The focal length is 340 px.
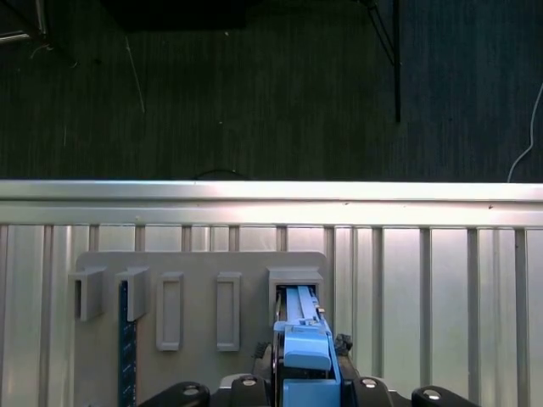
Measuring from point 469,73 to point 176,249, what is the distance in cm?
125.3

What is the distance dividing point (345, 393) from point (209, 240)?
185 millimetres

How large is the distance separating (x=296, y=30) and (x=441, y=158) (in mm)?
664

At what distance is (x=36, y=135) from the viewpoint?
115.2 cm

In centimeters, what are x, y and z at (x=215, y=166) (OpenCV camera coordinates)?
(-19.1, -13.8, 113.7)

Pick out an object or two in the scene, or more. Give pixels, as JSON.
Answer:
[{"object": "disk", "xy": [299, 318]}]

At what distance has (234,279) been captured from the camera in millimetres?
267

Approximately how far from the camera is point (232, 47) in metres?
1.156

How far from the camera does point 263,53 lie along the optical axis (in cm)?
115.4

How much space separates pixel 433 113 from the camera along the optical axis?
113.4 centimetres

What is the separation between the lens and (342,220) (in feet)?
0.918

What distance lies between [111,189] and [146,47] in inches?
42.28

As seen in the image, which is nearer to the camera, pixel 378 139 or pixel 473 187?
pixel 473 187

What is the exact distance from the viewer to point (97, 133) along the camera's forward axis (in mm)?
1150

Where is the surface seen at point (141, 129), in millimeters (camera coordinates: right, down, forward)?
(-448, -269, 1148)

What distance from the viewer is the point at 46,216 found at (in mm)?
282

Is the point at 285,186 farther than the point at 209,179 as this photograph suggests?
No
